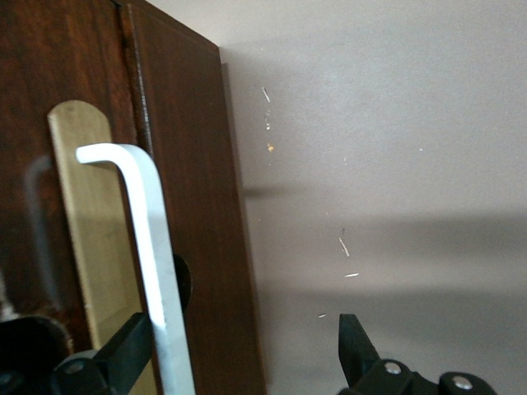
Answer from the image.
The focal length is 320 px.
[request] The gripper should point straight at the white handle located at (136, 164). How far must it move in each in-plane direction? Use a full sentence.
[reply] Aiming the tool tip at the white handle located at (136, 164) without moving forward requires 4.3 centimetres left and 8.0 centimetres up.
